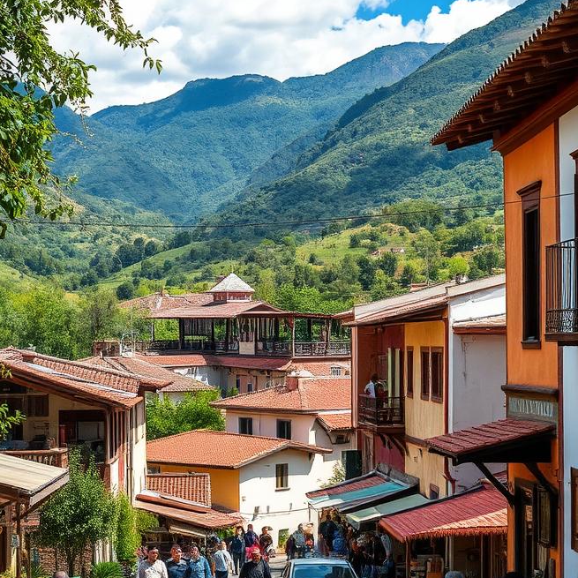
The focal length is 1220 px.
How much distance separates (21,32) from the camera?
1291cm

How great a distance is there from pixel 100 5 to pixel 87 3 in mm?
200

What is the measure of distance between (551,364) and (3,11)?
8421 mm

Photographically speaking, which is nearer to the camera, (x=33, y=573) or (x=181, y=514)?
(x=33, y=573)

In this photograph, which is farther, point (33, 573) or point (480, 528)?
point (33, 573)

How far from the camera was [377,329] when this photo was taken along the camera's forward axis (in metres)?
37.4

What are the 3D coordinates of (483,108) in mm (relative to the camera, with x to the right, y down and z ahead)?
(2772, -2568, 17488)

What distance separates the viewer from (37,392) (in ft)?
108

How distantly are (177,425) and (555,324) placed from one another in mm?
61889

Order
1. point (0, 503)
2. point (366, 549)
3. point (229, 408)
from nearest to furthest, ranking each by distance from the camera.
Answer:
point (0, 503) < point (366, 549) < point (229, 408)

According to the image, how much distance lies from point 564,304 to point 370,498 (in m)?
18.0

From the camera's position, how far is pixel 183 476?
51.2 meters

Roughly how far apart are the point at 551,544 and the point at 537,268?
389cm

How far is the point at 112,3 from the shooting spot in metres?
14.5

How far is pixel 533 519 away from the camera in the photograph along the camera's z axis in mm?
17541

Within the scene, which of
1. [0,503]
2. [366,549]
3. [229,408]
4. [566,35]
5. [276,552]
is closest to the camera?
[566,35]

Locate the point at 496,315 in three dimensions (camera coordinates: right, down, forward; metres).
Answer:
(4.67, 0.60, 27.47)

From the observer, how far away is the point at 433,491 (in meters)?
29.1

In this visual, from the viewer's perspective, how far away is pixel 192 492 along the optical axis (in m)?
50.1

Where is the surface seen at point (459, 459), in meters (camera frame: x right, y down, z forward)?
(2.32, 2.32, 16.60)

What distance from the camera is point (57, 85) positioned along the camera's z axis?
1364 centimetres

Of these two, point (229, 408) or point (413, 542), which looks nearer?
point (413, 542)

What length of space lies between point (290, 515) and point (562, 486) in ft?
141
